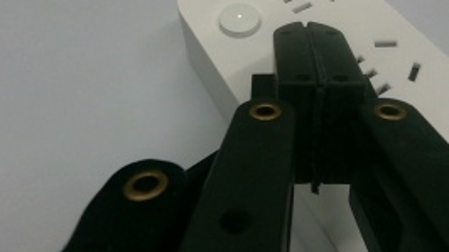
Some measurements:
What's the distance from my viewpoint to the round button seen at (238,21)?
Somewhere near 12.9 cm.
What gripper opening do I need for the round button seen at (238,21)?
1.4 cm
